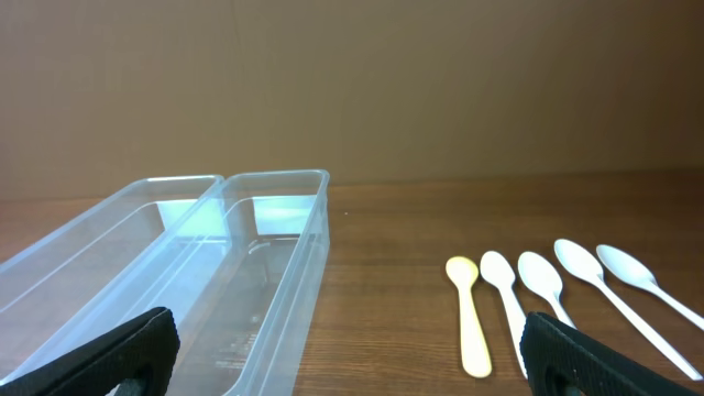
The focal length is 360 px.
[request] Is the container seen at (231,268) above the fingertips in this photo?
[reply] Yes
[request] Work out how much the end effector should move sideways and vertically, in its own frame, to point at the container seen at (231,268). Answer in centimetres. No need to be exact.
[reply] Left: 15 centimeters and down: 19 centimeters
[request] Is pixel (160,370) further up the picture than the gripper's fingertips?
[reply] No
